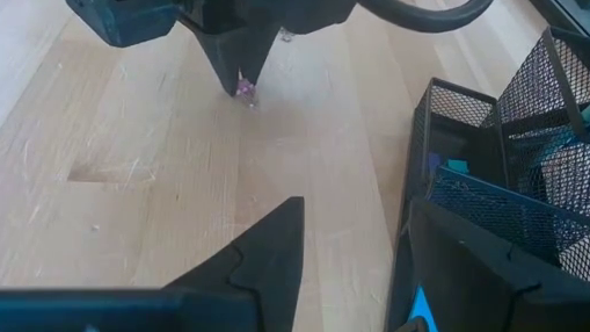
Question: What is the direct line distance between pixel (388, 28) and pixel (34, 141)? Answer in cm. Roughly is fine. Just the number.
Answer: 32

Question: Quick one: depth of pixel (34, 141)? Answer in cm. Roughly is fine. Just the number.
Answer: 24

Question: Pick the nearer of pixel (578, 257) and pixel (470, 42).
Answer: pixel (578, 257)

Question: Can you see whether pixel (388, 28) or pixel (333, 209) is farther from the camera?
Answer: pixel (388, 28)

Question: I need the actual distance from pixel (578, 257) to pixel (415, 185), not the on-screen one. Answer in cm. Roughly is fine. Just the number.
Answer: 10

